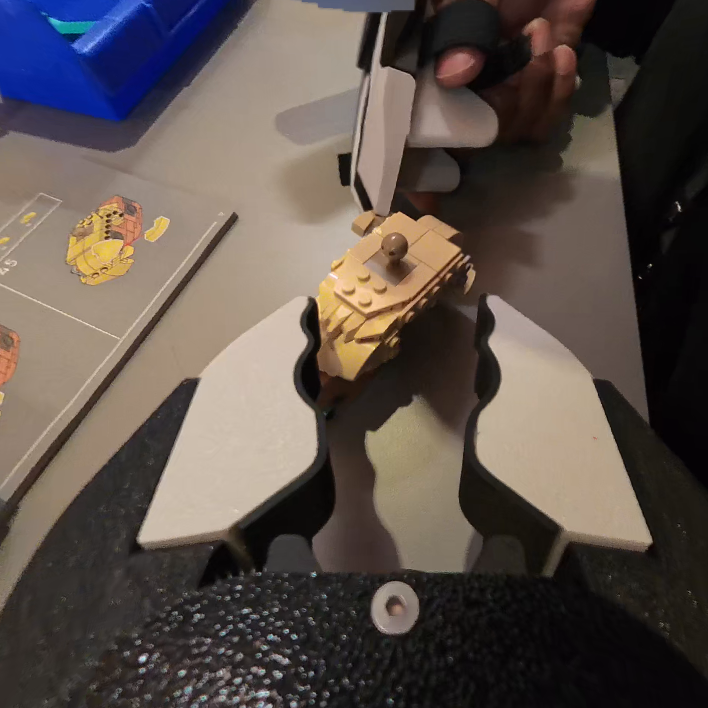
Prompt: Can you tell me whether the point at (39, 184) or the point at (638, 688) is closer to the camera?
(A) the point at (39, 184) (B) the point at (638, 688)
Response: B

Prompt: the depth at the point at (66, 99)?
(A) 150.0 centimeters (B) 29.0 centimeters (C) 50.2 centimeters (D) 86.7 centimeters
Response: B

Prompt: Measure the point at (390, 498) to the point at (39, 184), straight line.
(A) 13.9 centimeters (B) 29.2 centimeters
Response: B

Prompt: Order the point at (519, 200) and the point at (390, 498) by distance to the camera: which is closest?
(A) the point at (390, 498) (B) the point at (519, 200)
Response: A

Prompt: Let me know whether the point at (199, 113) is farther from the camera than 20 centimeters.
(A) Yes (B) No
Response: A

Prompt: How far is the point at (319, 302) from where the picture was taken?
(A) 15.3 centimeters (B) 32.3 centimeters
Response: A

